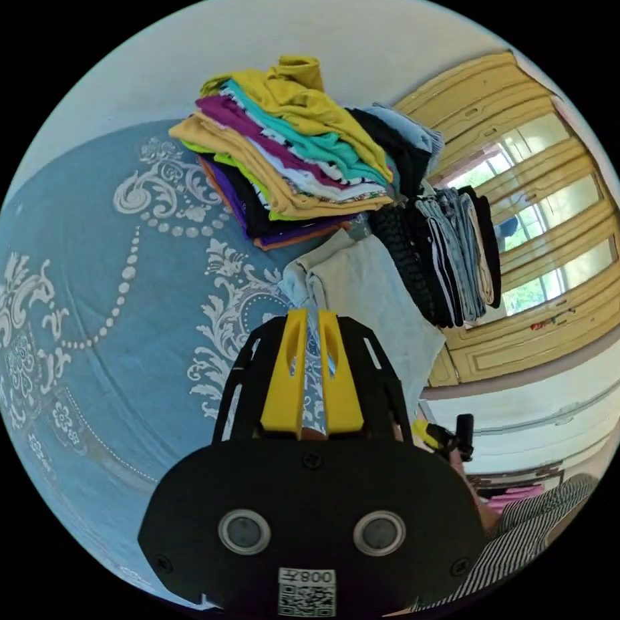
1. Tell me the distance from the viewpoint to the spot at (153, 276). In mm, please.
It's 243 mm away.
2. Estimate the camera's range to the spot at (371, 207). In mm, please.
Roughly 445 mm.
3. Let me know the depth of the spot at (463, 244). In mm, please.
I'd say 499 mm.
